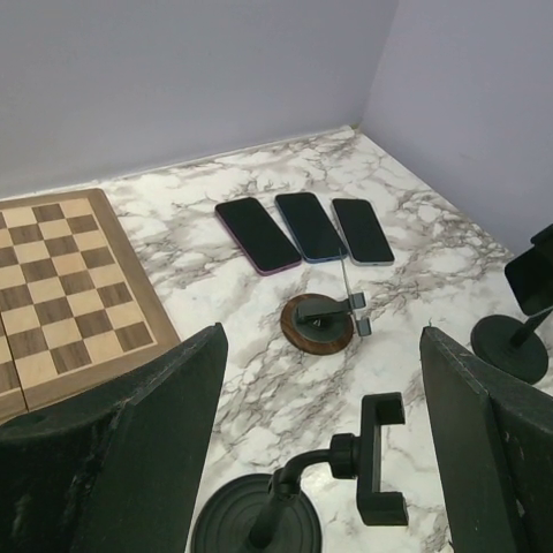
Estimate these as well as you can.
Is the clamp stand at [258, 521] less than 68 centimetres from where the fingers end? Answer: yes
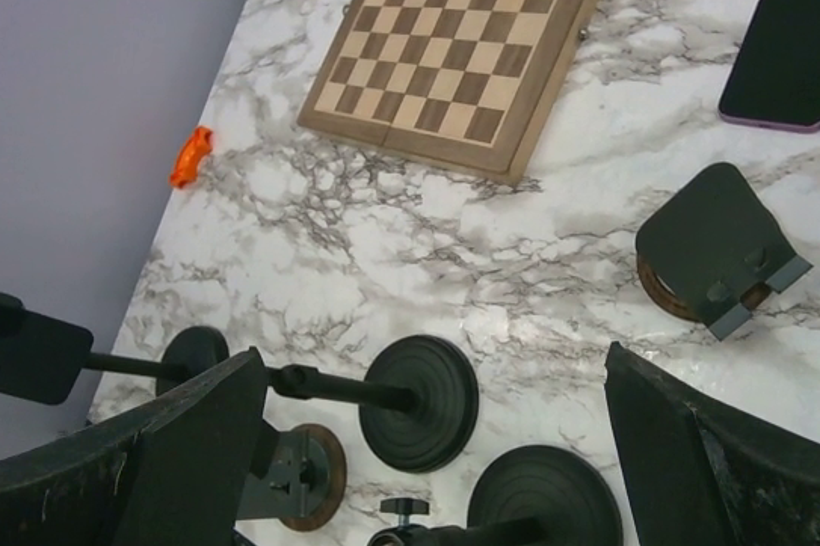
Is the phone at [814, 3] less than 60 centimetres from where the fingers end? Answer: yes
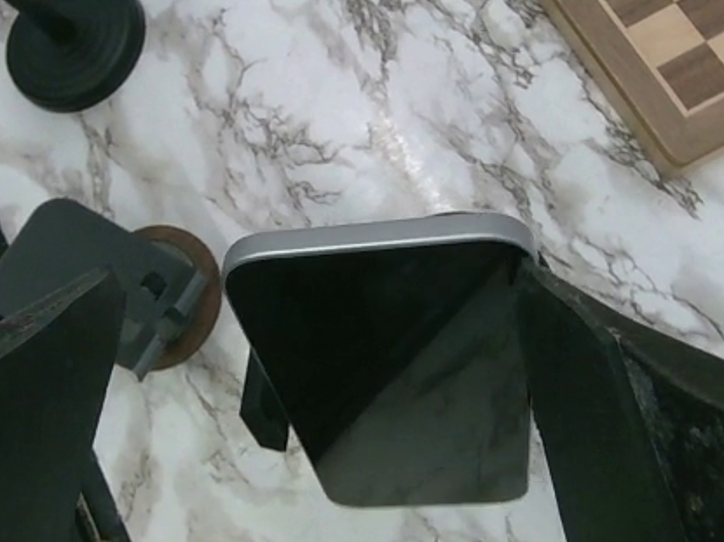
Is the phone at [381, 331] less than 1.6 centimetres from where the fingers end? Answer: no
